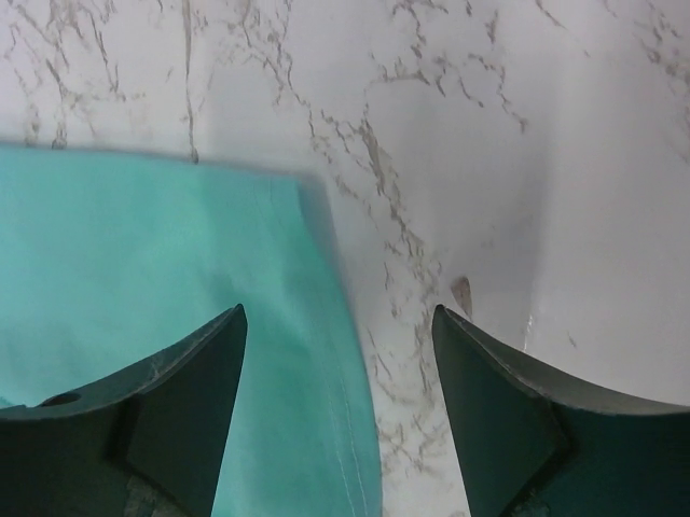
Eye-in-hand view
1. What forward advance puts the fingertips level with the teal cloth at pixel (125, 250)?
4.8 centimeters
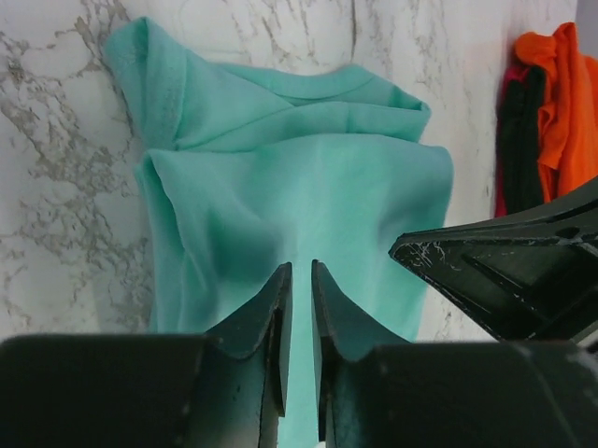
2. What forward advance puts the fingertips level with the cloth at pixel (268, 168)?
4.3 centimeters
